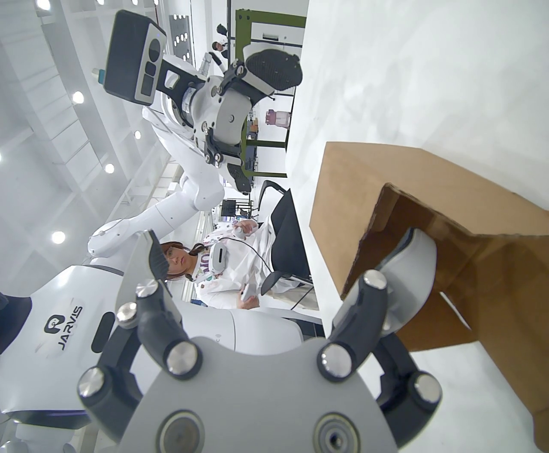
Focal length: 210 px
dist the surface at column 156, row 153 to the surface at column 179, row 24 = 370.4 cm
viewer distance to the surface at column 286, row 76 = 19.0 cm
spatial distance the surface at column 410, row 166 to the surface at column 464, row 86 = 7.0 cm
farther from camera (the surface at column 156, row 153 vs the surface at column 464, row 86) = the surface at column 156, row 153
farthest of the surface at column 179, row 24 and the surface at column 109, row 216 = the surface at column 179, row 24
the surface at column 116, row 357 distance to camera = 6.6 cm
camera-to-surface at column 410, row 166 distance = 11.4 cm
